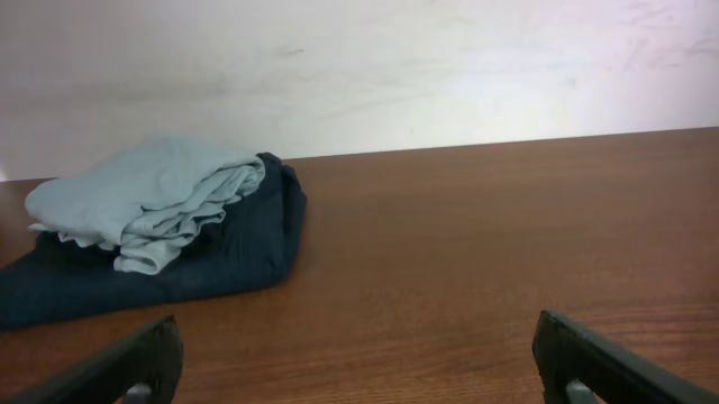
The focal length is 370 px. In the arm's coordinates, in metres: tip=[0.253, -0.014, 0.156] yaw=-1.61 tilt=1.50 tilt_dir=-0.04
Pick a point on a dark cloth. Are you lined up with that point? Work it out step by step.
Dark cloth: pixel (61, 284)
Spot straight below the gripper: below the image
Error right in the image ≈ -0.265 m
Error up in the image ≈ 0.169 m
Image right, in the arm's axes = (cos(yaw), sin(yaw)) = (cos(-1.61), sin(-1.61)) = (-0.039, -0.999)
Image up, in the arm's axes = (-sin(yaw), cos(yaw)) = (0.999, -0.039)
Move = error right · image right + error up · image up = -0.265 · (-0.039, -0.999) + 0.169 · (0.999, -0.039) = (0.179, 0.258) m
Goal = tip + move = (0.253, -0.014) + (0.179, 0.258) = (0.432, 0.244) m
Length of the move = √(0.179² + 0.258²) = 0.314 m
Lined up (within 0.02 m)? 0.314 ≥ 0.02, so no
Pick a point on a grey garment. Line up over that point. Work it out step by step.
Grey garment: pixel (136, 205)
Spot straight below the gripper: below the image
Error right in the image ≈ -0.200 m
Error up in the image ≈ 0.209 m
Image right, in the arm's axes = (cos(yaw), sin(yaw)) = (cos(-1.61), sin(-1.61)) = (-0.039, -0.999)
Image up, in the arm's axes = (-sin(yaw), cos(yaw)) = (0.999, -0.039)
Move = error right · image right + error up · image up = -0.200 · (-0.039, -0.999) + 0.209 · (0.999, -0.039) = (0.217, 0.192) m
Goal = tip + move = (0.253, -0.014) + (0.217, 0.192) = (0.470, 0.178) m
Length of the move = √(0.217² + 0.192²) = 0.290 m
Lined up before the move (within 0.02 m)? 0.290 ≥ 0.02, so no
